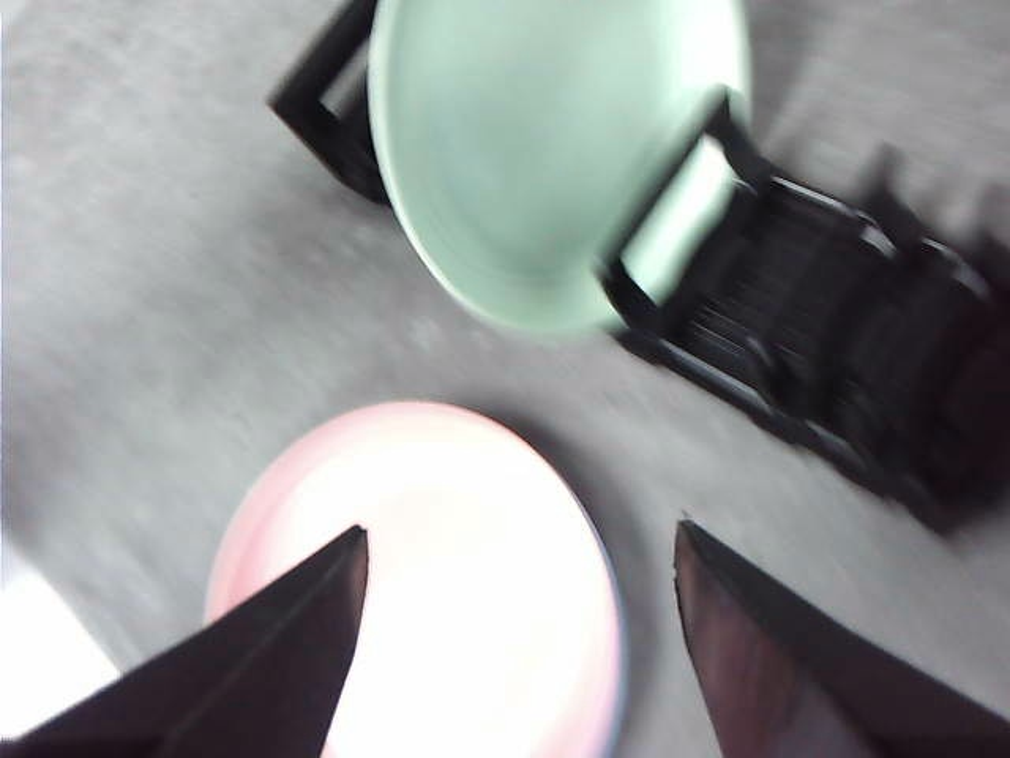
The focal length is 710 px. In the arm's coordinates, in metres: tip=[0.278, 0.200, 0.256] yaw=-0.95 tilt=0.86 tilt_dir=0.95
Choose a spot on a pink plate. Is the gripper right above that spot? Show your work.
Pink plate: at (490, 654)
Spot straight below the gripper: (691, 643)
Gap right in the image ≈ -0.094 m
Gap up in the image ≈ -0.004 m
Image right, in the arm's axes = (cos(yaw), sin(yaw)) = (cos(-0.95), sin(-0.95)) = (0.582, -0.813)
Image up, in the arm's axes = (-sin(yaw), cos(yaw)) = (0.813, 0.582)
Move = gap right * image right + gap up * image up = -0.094 * (0.582, -0.813) + (-0.004) * (0.813, 0.582) = (-0.058, 0.074) m
Goal = tip + move = (0.278, 0.200) + (-0.058, 0.074) = (0.220, 0.274) m
Distance to move = sqrt((-0.058)^2 + 0.074^2) = 0.094 m
Lined up (within 0.02 m)? 0.094 >= 0.02, so no
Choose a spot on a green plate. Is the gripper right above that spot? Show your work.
Green plate: at (527, 117)
Spot straight below the gripper: (691, 643)
Gap right in the image ≈ -0.041 m
Gap up in the image ≈ 0.223 m
Image right, in the arm's axes = (cos(yaw), sin(yaw)) = (cos(-0.95), sin(-0.95)) = (0.582, -0.813)
Image up, in the arm's axes = (-sin(yaw), cos(yaw)) = (0.813, 0.582)
Move = gap right * image right + gap up * image up = -0.041 * (0.582, -0.813) + 0.223 * (0.813, 0.582) = (0.157, 0.163) m
Goal = tip + move = (0.278, 0.200) + (0.157, 0.163) = (0.435, 0.363) m
Distance to move = sqrt(0.157^2 + 0.163^2) = 0.226 m
Lined up (within 0.02 m)? 0.226 >= 0.02, so no
